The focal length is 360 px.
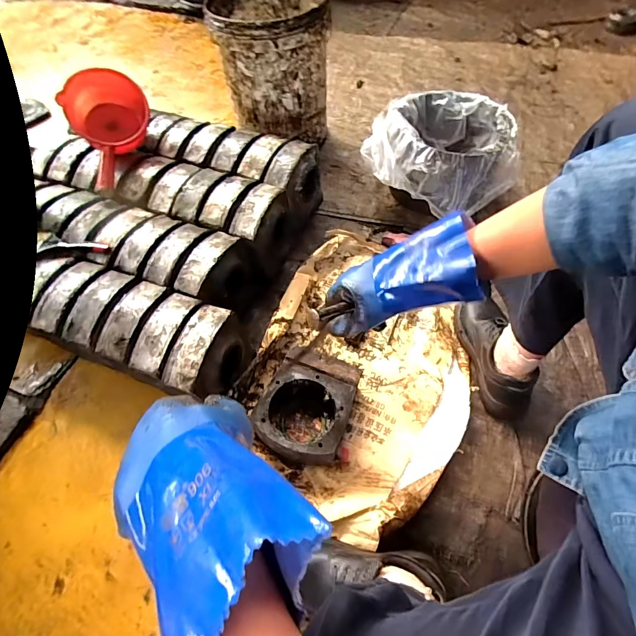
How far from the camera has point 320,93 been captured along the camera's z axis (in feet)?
3.028

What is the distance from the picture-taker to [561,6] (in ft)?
3.780

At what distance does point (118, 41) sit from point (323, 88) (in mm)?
1009

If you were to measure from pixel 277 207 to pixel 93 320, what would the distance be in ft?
1.324

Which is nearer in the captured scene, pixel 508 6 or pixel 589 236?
pixel 589 236

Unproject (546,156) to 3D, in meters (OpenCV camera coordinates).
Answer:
(0.591, -0.418, 0.942)

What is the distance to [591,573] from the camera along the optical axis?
0.936ft

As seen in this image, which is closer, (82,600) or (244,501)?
(244,501)

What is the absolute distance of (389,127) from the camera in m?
0.838

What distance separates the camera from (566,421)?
0.345 metres

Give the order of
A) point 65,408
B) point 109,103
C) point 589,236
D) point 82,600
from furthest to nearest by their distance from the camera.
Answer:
1. point 109,103
2. point 65,408
3. point 82,600
4. point 589,236

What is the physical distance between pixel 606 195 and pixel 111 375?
2.764 ft

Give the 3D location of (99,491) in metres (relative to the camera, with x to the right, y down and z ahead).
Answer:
(-0.383, 0.303, 0.638)

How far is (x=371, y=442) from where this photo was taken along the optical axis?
650mm

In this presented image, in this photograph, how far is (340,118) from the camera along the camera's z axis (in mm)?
1096

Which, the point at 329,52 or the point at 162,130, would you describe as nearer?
the point at 162,130

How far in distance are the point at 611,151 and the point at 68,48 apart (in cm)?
181.7

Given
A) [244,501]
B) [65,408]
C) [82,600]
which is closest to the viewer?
[244,501]

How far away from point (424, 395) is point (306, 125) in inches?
29.35

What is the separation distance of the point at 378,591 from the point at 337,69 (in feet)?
4.459

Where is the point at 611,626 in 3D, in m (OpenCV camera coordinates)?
(0.205, 0.215, 0.254)

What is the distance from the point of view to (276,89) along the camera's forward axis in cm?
86.3

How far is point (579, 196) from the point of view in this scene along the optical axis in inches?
11.96
